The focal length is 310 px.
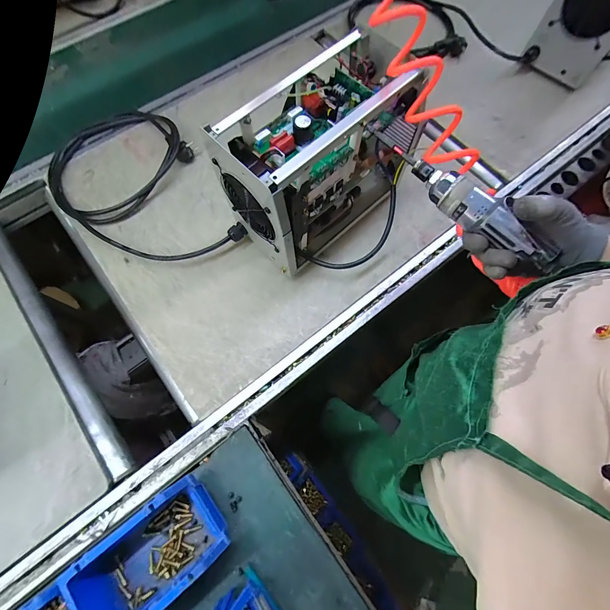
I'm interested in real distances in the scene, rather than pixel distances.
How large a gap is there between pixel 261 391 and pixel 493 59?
0.85m

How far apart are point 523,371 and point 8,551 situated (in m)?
0.69

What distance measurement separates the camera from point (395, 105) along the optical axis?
0.45 meters

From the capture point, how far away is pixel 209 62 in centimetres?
82.9

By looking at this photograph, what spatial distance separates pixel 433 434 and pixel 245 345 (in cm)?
35.3

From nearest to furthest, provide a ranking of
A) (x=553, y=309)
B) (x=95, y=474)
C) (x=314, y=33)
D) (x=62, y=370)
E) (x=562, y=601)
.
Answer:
(x=562, y=601) → (x=553, y=309) → (x=95, y=474) → (x=62, y=370) → (x=314, y=33)

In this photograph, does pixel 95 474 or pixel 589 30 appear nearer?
pixel 95 474

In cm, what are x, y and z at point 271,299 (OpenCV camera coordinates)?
(-6.1, -0.9, 55.4)

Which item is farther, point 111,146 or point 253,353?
point 111,146

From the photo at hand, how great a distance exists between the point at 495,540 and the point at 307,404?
924 millimetres

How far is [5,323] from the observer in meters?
0.54

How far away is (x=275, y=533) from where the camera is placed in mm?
422

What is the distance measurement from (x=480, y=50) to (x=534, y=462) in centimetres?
86.6

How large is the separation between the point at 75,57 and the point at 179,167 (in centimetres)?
45.4

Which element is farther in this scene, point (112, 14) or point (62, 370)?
point (112, 14)

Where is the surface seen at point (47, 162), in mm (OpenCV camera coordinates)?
(-539, -298, 651)

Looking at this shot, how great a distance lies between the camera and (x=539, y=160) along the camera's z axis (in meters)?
0.64

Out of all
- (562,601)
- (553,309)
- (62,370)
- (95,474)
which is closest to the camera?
(562,601)

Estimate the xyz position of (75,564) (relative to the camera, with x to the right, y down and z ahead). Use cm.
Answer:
(-26.1, 29.4, 35.2)

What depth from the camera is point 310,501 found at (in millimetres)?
752

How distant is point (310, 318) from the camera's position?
0.54 metres

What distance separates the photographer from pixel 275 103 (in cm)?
41.0

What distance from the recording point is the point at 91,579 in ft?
1.25
